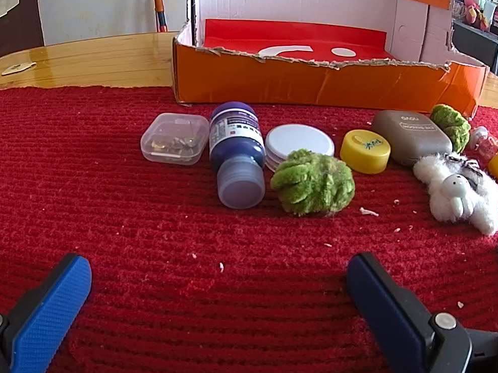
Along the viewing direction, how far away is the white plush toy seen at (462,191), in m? 0.115 m
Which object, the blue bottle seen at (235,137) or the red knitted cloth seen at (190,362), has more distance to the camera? The blue bottle
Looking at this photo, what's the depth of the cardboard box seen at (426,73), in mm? 180 mm
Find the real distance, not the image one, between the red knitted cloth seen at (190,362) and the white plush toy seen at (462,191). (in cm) 14.0 cm
